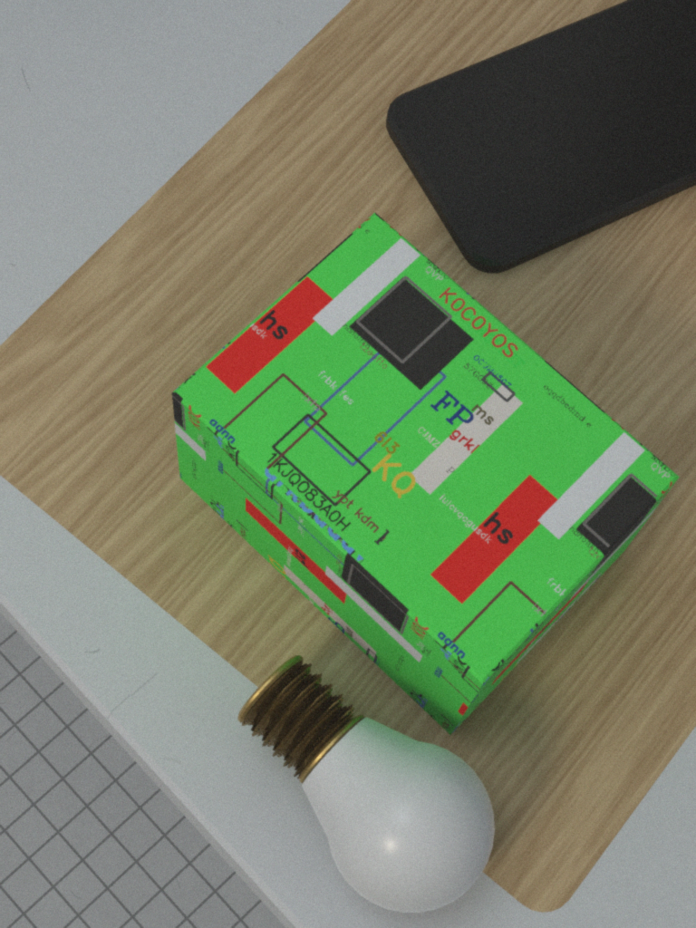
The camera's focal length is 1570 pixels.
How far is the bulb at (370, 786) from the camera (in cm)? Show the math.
Real size: about 7.7 cm
Opposite edges: (265, 681), (470, 886)
Apparent size = sqrt((470 - 265)^2 + (886 - 681)^2) = 290 px
Depth = focal length * real size / apparent size = 1570 * 7.7 / 290 = 41.7 cm
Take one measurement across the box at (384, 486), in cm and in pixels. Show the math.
Real size: about 10.0 cm
Opposite edges: (292, 584), (522, 341)
Apparent size = sqrt((522 - 292)^2 + (584 - 341)^2) = 335 px
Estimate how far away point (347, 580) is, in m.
0.423
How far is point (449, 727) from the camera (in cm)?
45.4
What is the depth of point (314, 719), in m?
0.426
